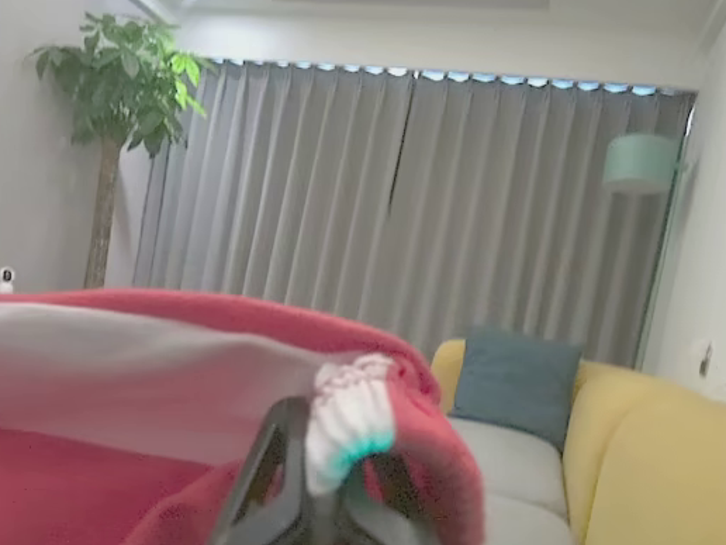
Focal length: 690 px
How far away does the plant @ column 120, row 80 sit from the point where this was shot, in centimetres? 343.7 cm.
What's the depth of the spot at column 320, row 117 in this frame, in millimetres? 4207 mm.
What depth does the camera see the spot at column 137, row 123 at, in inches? 141.2 in.
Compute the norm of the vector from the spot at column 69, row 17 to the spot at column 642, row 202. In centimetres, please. 305.3 cm.
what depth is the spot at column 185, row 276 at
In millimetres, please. 4202 mm.
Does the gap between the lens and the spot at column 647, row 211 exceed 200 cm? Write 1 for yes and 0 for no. 1
